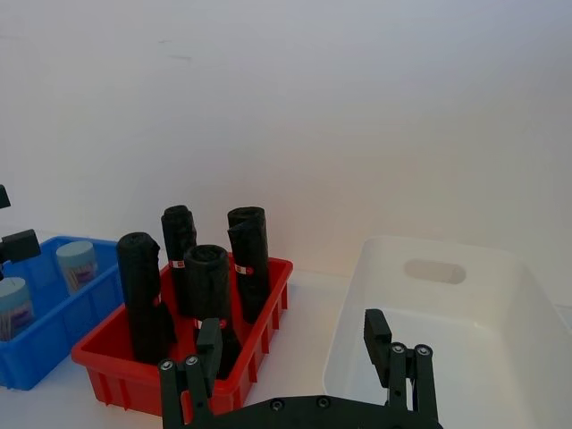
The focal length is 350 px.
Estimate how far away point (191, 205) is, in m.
0.640
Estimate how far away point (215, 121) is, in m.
0.566
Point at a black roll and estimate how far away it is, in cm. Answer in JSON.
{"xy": [247, 221], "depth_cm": 42.7}
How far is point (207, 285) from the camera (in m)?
0.336
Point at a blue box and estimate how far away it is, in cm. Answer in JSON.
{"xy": [64, 317], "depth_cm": 42.4}
